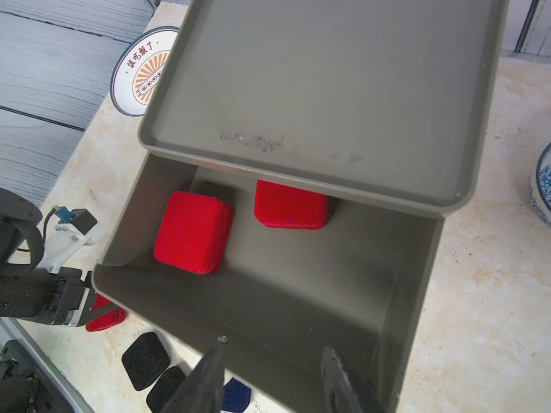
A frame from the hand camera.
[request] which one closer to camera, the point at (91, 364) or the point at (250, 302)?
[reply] The point at (250, 302)
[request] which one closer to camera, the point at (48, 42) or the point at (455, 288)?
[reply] The point at (455, 288)
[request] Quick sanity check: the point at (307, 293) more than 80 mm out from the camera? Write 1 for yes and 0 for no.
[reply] 1
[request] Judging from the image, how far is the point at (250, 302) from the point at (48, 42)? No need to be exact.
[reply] Roughly 648 mm
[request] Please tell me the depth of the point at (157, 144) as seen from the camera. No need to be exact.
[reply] Roughly 165 mm
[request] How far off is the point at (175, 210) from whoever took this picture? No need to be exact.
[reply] Roughly 188 mm
